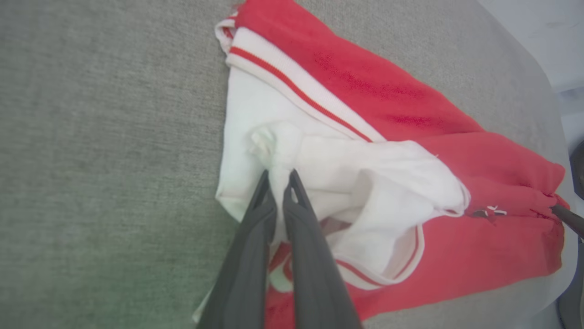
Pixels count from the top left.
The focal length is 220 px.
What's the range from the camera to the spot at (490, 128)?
23.0cm

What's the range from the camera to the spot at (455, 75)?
21.6cm

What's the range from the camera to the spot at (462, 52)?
23.4cm

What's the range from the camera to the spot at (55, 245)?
7.9cm

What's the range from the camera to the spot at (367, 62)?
14.1cm

